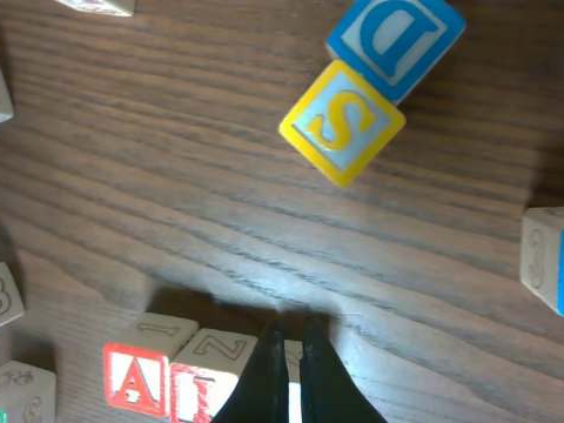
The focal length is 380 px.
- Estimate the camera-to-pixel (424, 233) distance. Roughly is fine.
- The camera is 15 centimeters from pixel (424, 233).
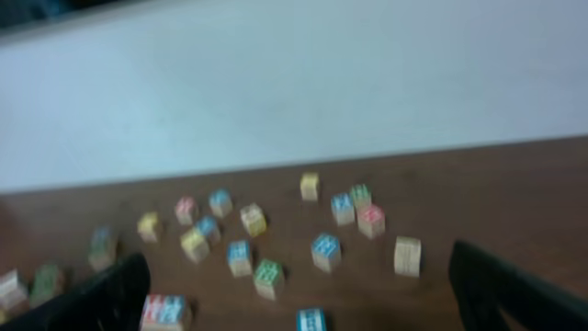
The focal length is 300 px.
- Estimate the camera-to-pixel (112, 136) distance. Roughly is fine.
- The camera is 69 centimeters from pixel (112, 136).
